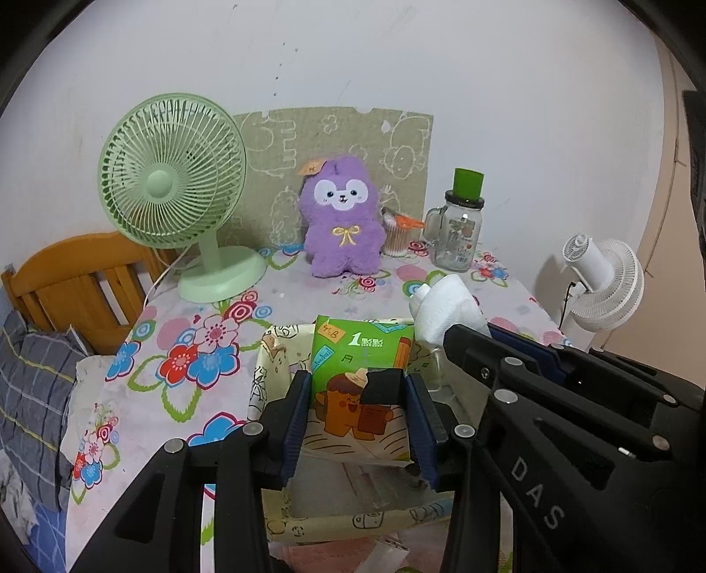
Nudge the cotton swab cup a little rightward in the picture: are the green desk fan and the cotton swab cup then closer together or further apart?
further apart
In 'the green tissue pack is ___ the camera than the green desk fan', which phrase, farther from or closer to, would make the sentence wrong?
farther from
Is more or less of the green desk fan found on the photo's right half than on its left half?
less
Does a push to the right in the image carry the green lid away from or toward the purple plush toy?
away from
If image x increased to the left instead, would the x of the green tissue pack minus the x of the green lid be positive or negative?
positive
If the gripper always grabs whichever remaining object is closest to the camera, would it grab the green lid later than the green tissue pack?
yes
